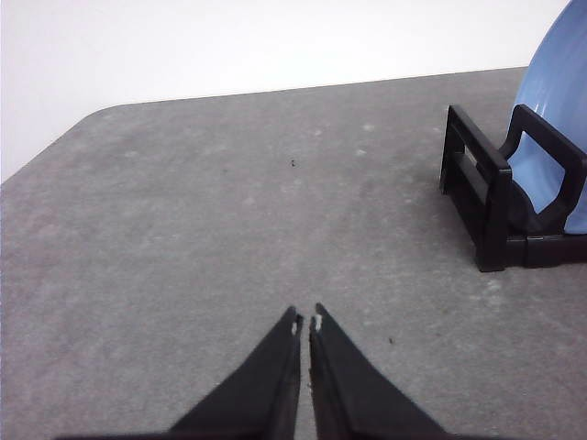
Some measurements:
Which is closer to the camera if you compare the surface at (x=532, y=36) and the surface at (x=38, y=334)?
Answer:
The surface at (x=38, y=334)
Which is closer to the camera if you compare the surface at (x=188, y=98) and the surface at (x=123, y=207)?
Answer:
The surface at (x=123, y=207)
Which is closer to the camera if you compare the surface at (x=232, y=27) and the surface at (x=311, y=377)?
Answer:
The surface at (x=311, y=377)
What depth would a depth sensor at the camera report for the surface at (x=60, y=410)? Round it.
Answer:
0.24 m
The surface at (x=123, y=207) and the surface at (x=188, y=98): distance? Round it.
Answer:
0.35 m
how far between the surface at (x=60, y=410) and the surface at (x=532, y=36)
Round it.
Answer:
0.76 m
